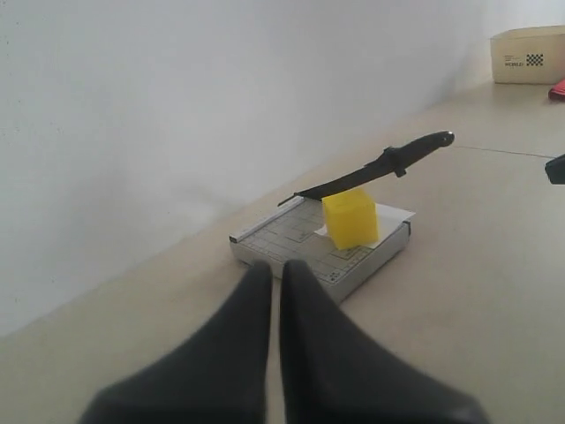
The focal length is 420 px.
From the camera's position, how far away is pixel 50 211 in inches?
25.33

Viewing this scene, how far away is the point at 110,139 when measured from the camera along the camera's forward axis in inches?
26.78

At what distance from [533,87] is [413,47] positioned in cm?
37.5

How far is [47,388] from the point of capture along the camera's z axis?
52.9cm

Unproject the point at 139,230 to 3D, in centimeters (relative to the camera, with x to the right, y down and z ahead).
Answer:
(-23.9, 6.7, 74.7)

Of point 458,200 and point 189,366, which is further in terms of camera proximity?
point 458,200

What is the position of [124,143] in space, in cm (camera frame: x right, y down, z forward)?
(-24.7, -8.1, 69.7)

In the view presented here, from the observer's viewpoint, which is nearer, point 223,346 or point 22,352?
point 223,346

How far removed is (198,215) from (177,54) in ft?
0.973

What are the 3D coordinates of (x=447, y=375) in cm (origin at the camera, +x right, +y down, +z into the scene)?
(17.5, 18.8, 44.1)

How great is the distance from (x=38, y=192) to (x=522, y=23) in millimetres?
1726

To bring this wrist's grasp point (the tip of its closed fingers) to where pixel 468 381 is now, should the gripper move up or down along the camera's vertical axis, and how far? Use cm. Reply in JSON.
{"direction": "down", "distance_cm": 16.0}

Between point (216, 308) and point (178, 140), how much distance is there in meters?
0.315

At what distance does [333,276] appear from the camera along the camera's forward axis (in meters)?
0.560

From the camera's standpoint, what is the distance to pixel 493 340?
46.9 centimetres

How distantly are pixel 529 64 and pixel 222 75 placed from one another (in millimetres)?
973

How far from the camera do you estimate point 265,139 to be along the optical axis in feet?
2.937

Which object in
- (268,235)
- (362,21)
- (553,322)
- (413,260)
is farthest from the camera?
(362,21)

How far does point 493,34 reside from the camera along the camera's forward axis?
4.813ft

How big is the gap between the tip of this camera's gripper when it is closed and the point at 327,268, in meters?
0.470

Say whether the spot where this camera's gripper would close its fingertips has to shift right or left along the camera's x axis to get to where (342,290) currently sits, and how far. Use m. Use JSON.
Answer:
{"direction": "right", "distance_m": 0.086}

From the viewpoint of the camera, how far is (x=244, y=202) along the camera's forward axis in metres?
0.894

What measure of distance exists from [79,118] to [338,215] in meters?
0.410

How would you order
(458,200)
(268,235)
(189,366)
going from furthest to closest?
(458,200)
(268,235)
(189,366)

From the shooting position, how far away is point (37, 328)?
645 mm

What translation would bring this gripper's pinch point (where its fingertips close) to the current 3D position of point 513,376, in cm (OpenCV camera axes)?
(23.5, 15.4, 30.4)

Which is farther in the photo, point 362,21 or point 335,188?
point 362,21
